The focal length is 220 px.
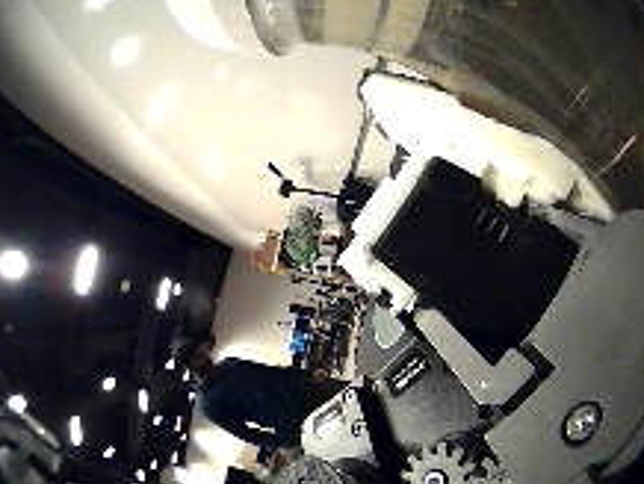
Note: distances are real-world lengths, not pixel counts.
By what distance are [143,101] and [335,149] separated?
109.0 centimetres

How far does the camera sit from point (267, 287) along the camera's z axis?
653.7 centimetres

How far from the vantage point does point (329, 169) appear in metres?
1.202

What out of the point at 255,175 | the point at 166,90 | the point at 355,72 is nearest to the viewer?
the point at 355,72

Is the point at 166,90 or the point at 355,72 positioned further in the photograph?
the point at 166,90

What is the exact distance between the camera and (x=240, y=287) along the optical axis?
6.630 m

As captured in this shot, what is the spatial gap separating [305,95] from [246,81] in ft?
0.768

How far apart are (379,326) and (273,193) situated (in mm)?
1544

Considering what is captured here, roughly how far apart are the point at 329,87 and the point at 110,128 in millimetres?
1805

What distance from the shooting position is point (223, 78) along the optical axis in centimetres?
67.9

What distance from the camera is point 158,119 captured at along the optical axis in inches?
39.55

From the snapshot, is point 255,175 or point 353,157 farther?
point 255,175

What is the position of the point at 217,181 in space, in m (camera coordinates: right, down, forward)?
(-0.909, -0.520, 1.783)

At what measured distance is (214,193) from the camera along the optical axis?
2098mm

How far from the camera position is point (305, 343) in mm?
5217

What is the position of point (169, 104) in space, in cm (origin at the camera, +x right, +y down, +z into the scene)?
(-77.1, -69.6, 86.4)

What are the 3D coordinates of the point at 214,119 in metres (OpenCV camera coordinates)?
(-0.535, -0.612, 0.949)

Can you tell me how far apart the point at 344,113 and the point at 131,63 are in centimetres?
98.8

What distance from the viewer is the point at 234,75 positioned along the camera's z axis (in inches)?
25.98

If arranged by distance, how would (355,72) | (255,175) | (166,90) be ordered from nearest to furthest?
(355,72)
(166,90)
(255,175)

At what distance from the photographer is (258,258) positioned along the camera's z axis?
2.796 meters

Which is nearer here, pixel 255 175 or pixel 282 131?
pixel 282 131

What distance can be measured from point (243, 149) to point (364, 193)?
0.743 m
